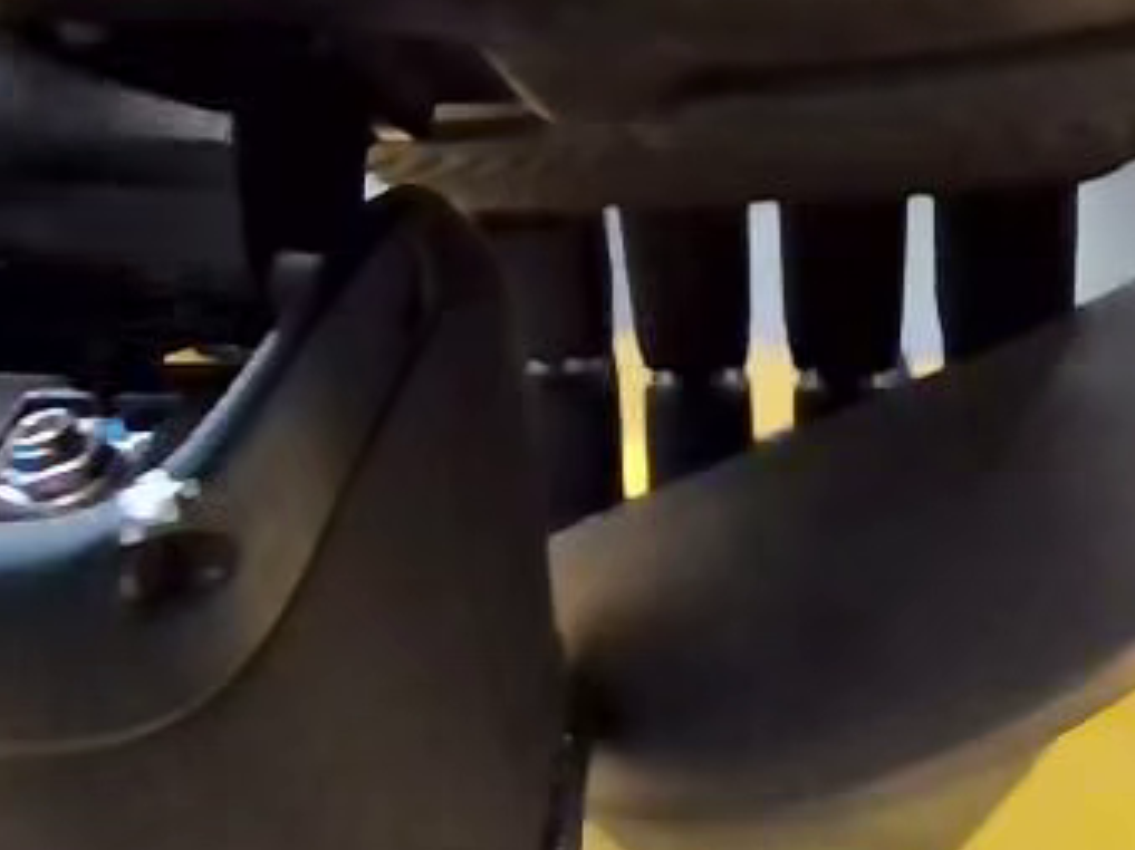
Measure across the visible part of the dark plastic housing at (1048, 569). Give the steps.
Real size ≈ 3.4 cm
Endpoints: (952, 361), (1110, 701)
Apparent size = √((1110 − 952)² + (701 − 361)²) = 375 px
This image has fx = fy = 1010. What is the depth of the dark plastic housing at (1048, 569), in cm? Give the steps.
Distance = focal length × real size ÷ apparent size = 1010 × 3.4 ÷ 375 = 9.2 cm
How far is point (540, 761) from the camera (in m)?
0.074
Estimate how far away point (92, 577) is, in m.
0.047
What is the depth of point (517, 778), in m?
0.071
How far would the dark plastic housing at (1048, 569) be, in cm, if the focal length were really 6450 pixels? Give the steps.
Distance = focal length × real size ÷ apparent size = 6450 × 3.4 ÷ 375 = 58.5 cm
